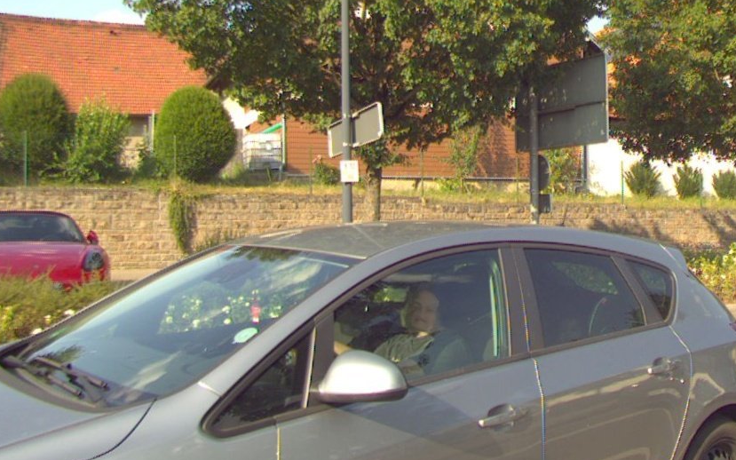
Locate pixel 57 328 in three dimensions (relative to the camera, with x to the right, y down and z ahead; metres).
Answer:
(-1.21, 0.37, 3.65)

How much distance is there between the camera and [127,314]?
3562 mm

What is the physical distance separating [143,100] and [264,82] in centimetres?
2619

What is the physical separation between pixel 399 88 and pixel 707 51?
6.28 m

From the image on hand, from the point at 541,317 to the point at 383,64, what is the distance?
40.0 ft

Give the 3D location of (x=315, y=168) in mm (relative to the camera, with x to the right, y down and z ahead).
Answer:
(-1494, -1758, 26237)

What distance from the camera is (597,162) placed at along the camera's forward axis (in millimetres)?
29491

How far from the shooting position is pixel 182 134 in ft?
75.0

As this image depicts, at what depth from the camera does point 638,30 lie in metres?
17.9

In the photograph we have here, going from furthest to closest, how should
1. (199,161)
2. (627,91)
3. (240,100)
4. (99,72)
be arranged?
(99,72) > (199,161) > (627,91) > (240,100)

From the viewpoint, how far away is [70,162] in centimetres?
2250

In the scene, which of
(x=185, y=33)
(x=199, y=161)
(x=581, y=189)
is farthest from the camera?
(x=581, y=189)

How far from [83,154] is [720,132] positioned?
1498 centimetres

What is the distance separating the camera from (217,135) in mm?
23157

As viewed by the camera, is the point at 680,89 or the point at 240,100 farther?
the point at 680,89

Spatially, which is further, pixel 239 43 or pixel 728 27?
pixel 728 27

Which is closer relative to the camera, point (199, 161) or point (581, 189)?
point (199, 161)

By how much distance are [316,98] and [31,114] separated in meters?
8.99

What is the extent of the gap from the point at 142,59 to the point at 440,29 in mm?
32732

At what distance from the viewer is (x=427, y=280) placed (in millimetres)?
3392

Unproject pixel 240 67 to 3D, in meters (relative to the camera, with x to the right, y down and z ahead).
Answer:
(-1.95, -2.45, 14.02)

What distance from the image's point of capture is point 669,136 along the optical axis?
1812 cm

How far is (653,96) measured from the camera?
17.6 meters
